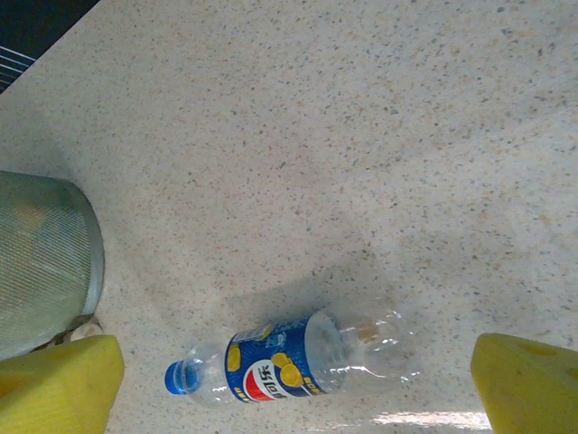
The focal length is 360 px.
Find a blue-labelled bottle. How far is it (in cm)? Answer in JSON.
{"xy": [344, 348], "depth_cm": 28.1}
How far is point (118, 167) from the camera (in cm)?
41.4
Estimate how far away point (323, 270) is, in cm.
29.3
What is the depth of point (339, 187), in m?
0.286
